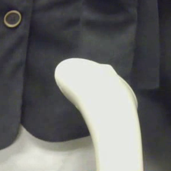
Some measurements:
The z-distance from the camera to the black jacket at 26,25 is 0.195m.
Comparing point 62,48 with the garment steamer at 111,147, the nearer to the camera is the garment steamer at 111,147.
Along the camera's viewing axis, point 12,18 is 0.188m out.
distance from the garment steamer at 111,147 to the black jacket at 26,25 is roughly 0.171m
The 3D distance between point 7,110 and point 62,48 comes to 0.112m.
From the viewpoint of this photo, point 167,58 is 0.411m away.
